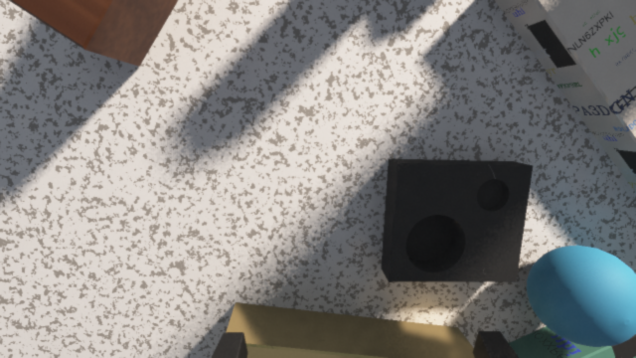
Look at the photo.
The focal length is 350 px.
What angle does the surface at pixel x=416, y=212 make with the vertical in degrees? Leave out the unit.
90
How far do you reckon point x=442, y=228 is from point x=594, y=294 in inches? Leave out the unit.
2.6
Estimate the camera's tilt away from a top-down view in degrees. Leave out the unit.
11
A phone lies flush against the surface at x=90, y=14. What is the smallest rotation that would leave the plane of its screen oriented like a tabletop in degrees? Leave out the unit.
0
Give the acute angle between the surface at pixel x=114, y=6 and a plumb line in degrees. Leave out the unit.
1
